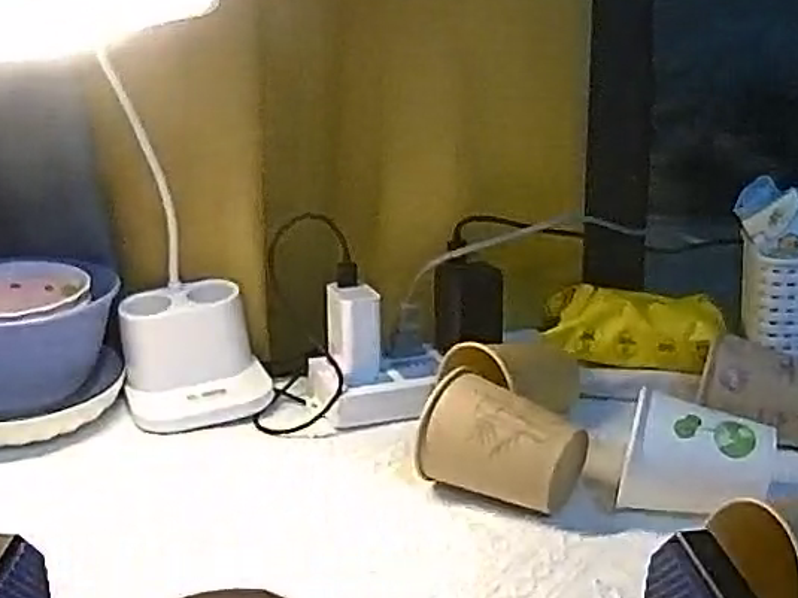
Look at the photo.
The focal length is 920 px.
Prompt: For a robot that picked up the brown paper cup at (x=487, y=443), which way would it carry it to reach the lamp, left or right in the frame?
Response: left

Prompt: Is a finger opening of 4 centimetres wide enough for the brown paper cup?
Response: no

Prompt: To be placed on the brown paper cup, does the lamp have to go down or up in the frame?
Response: down

